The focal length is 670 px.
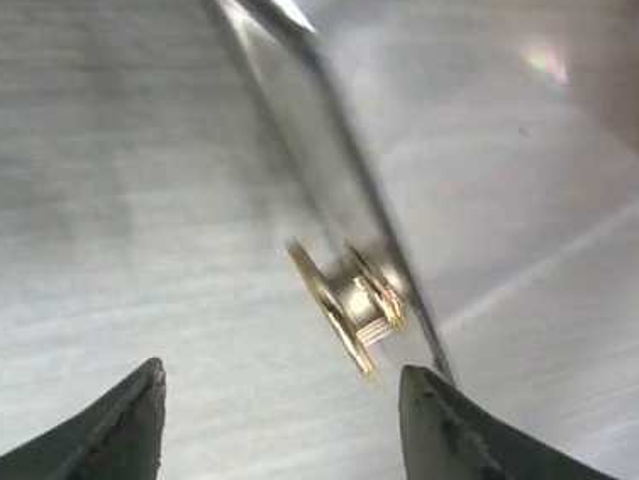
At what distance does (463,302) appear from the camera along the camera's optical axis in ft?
0.79

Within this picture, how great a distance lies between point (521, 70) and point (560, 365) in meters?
0.15

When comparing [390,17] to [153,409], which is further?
[390,17]

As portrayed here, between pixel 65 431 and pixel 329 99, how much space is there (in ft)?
0.35

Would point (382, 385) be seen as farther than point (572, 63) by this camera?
Yes

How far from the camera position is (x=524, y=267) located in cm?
24.6

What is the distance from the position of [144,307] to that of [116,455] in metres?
0.09

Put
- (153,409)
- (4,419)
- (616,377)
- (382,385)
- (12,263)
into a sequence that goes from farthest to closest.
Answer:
(616,377) → (382,385) → (4,419) → (12,263) → (153,409)

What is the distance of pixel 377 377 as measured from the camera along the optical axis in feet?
0.80

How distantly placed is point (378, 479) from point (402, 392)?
0.522ft

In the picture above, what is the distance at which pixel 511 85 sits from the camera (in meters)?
0.20

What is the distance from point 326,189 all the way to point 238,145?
1.21 inches

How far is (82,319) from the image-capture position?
0.18 meters

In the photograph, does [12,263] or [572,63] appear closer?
[12,263]

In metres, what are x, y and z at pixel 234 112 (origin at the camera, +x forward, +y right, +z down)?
(0.164, -0.021, -0.031)

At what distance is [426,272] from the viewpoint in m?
0.23

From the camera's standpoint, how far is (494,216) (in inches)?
8.81

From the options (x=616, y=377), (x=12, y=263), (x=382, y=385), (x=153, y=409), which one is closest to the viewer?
(x=153, y=409)

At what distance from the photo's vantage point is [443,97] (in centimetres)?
18.8

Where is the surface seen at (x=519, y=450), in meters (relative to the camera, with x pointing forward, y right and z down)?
(0.095, 0.029, 0.030)

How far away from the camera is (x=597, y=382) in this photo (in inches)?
12.68

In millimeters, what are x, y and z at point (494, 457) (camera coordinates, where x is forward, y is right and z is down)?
(91, 24, 30)

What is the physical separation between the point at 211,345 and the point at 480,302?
10.3cm
